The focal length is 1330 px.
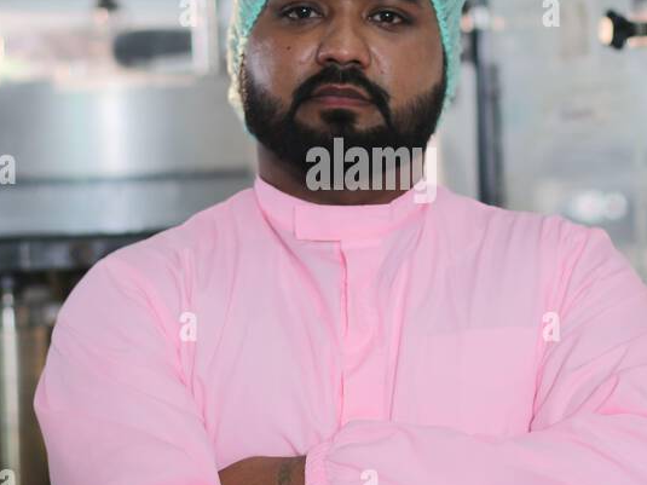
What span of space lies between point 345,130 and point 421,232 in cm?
12

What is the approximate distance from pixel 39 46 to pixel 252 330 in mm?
756

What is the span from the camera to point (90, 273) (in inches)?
39.6

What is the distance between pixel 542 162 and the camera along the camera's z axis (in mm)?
1653

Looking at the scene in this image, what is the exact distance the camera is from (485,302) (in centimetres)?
99

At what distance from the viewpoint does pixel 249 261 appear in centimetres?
103

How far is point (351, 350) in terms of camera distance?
3.27 feet

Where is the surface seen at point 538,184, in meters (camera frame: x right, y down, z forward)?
(0.27, -0.07, 1.64)

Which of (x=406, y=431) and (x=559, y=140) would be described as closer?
(x=406, y=431)

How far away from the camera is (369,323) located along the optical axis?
100 centimetres

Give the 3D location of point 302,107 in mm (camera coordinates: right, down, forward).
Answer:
(-15, -101, 990)

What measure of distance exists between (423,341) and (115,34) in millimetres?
812

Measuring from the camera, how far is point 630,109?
5.20ft

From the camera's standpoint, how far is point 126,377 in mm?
931

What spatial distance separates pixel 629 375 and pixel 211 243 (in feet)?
1.11

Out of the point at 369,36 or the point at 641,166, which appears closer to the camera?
the point at 369,36

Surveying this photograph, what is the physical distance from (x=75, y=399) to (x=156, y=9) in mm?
2152

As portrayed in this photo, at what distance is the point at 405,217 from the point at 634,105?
63 centimetres

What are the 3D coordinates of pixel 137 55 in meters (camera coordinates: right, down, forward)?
(-0.23, -0.23, 1.66)

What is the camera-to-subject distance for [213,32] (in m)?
1.54
